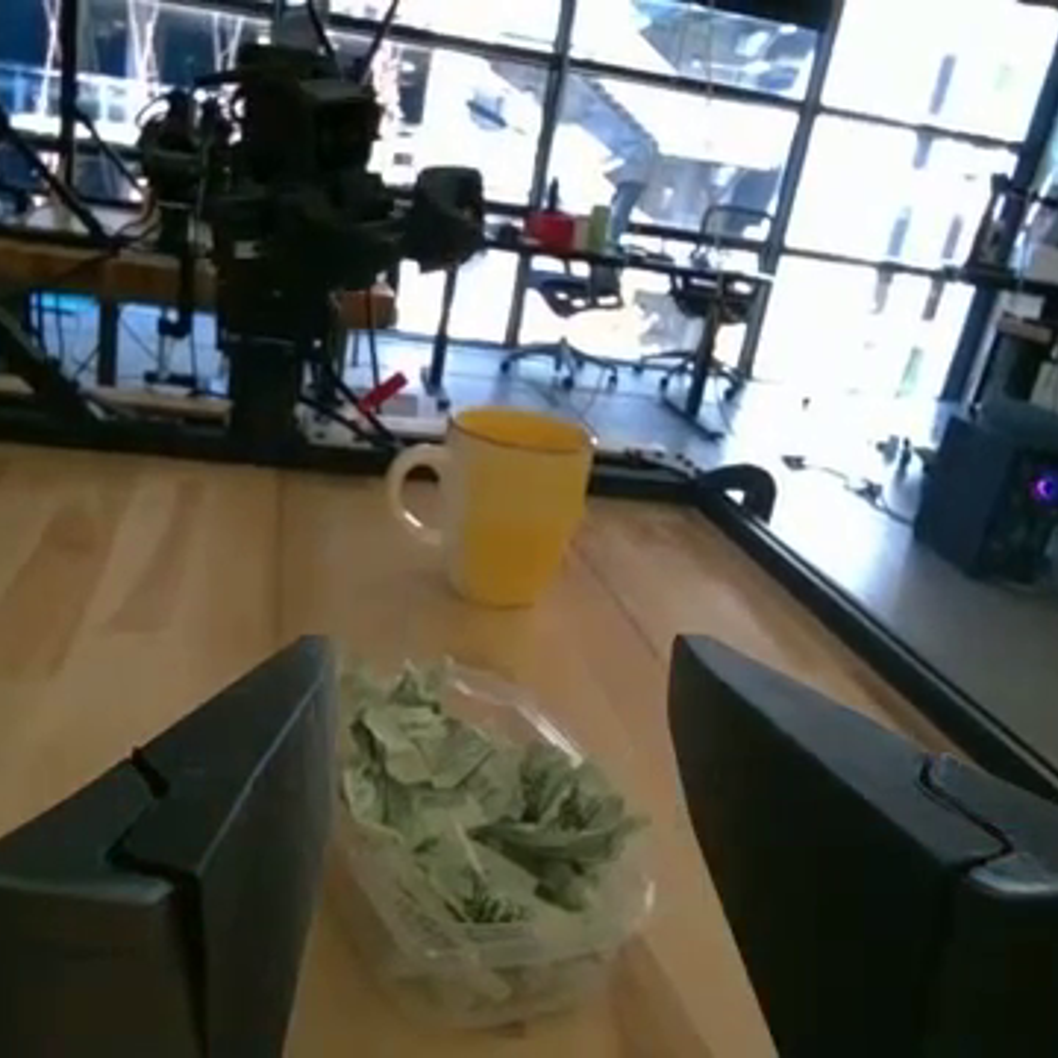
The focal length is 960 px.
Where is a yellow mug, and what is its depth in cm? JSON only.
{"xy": [509, 465], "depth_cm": 52.3}
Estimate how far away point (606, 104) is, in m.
4.584
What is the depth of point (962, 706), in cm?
49.8
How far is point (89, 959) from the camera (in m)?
0.043
